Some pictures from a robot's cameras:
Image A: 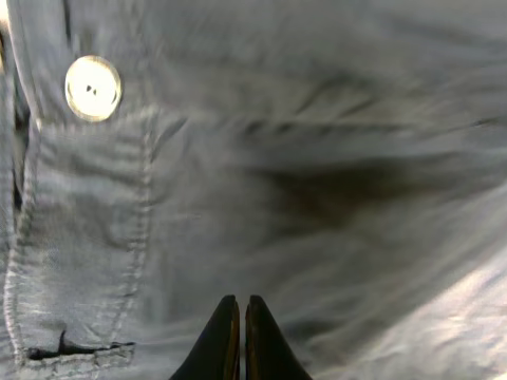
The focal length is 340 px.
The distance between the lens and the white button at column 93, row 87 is one hundred twenty-four millimetres.
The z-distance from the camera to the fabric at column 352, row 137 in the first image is one hundred eighty-two millimetres.
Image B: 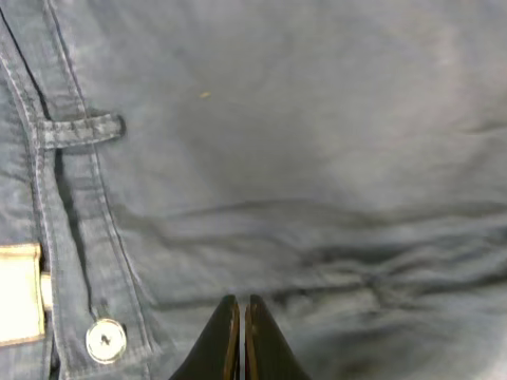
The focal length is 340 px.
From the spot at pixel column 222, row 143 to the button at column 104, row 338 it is one hundred fifteen millimetres.
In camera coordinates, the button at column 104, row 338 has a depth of one hundred sixty-two millimetres.
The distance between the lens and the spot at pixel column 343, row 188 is two hundred twenty-six millimetres.
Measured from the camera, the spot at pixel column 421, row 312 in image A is two hundred fifty-six millimetres away.
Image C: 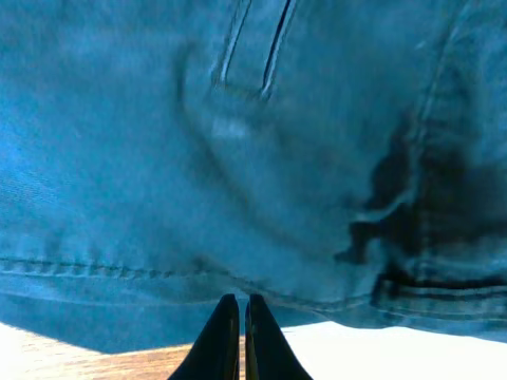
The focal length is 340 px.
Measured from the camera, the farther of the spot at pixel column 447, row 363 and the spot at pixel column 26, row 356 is the spot at pixel column 447, row 363.
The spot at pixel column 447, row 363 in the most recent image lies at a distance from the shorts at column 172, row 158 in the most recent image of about one hundred eighty-two millimetres.
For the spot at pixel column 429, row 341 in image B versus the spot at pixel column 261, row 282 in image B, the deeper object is the spot at pixel column 429, row 341 in image B.
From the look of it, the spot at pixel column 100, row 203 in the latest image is one hundred thirty-eight millimetres from the camera.
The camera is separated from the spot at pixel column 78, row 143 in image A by one hundred twenty-seven millimetres.
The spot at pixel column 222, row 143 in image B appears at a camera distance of one hundred ninety-two millimetres.
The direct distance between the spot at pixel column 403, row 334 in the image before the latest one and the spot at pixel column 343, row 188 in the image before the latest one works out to one hundred twelve millimetres.
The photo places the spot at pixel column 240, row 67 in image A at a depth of one hundred forty-five millimetres.
